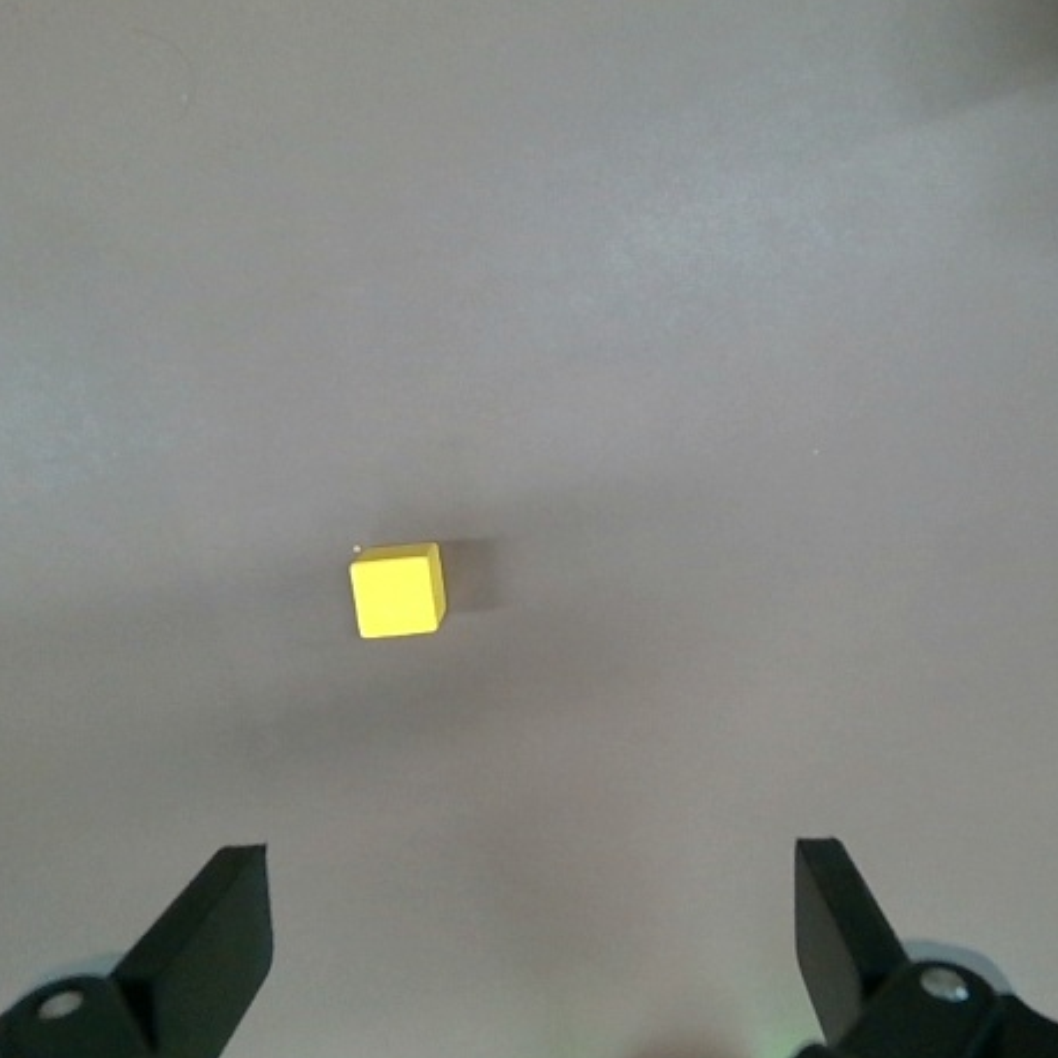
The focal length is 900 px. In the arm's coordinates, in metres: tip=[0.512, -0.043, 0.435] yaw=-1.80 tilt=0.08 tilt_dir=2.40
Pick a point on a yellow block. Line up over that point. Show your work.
Yellow block: pixel (398, 576)
Where the gripper would land: (594, 503)
Gap right in the picture ≈ -0.120 m
Gap up in the picture ≈ -0.036 m
Picture right, in the arm's axes = (cos(yaw), sin(yaw)) = (cos(-1.80), sin(-1.80)) = (-0.227, -0.974)
Picture up, in the arm's axes = (-sin(yaw), cos(yaw)) = (0.974, -0.227)
Move = gap right · picture right + gap up · picture up = -0.120 · (-0.227, -0.974) + (-0.036) · (0.974, -0.227) = (-0.008, 0.125) m
New position = tip + move = (0.512, -0.043) + (-0.008, 0.125) = (0.504, 0.082) m
Length of the move = √((-0.008)² + 0.125²) = 0.125 m
Already lined up (within 0.02 m)? 0.125 ≥ 0.02, so no
